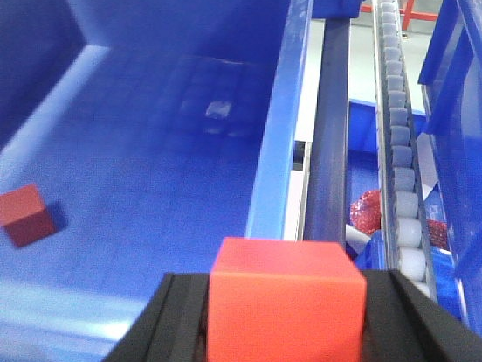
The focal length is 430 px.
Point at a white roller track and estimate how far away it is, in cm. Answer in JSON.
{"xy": [400, 155], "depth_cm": 53.3}
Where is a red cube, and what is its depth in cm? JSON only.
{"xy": [283, 333], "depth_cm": 9.1}
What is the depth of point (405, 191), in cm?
49.6
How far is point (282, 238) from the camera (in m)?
0.217
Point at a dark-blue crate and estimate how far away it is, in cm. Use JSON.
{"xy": [157, 136], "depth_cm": 50.1}
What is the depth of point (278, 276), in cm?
8.8
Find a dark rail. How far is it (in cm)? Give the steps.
Location: (328, 136)
Opposite edges: (313, 131), (346, 132)
Apparent size = √((346 - 313)² + (132 - 131)²) = 33 px
Actual size ≈ 3.9 cm
Depth = focal length · actual size / apparent size = 430 · 3.9 / 33 = 50.8 cm
